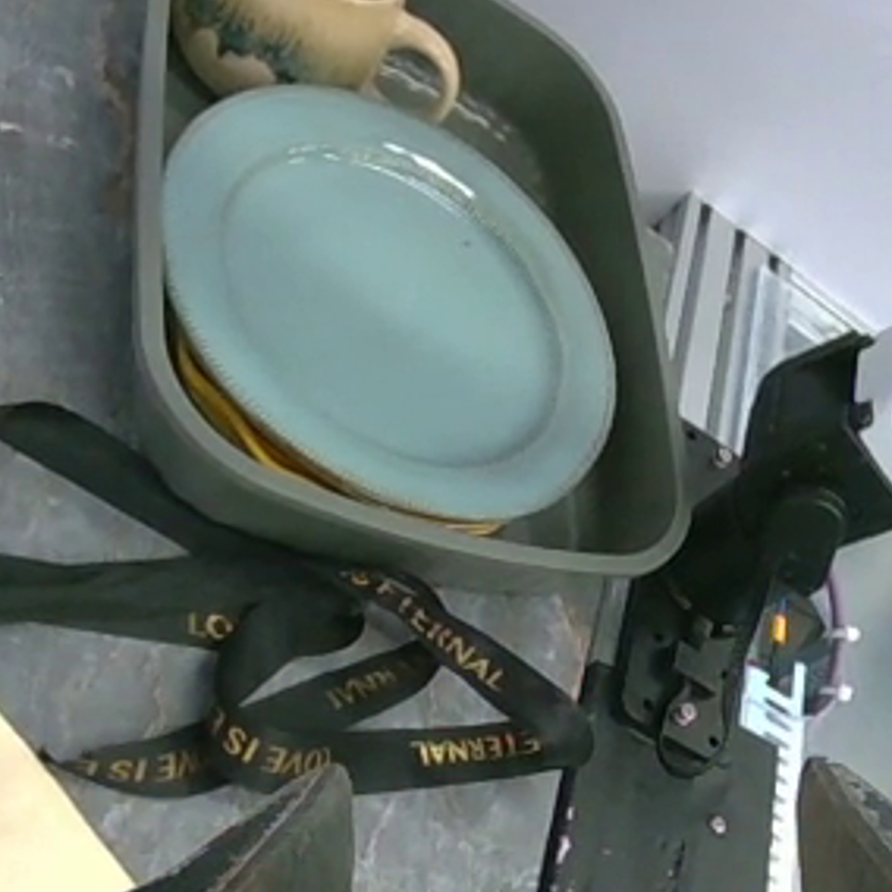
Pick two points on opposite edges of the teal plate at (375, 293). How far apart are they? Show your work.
True span ≈ 21.7 cm
Edges: (185, 136), (586, 470)
Span in the image = √((586 - 185)² + (470 - 136)²) = 522 px
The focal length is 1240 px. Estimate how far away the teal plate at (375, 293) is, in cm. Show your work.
Distance from the camera = focal length · true span / span in the image = 1240 · 21.7 / 522 = 51.5 cm
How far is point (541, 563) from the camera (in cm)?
49.5
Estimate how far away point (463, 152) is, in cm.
59.9
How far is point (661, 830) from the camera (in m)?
0.56
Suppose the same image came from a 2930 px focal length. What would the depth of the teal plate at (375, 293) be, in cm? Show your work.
Distance from the camera = focal length · true span / span in the image = 2930 · 21.7 / 522 = 121.8 cm
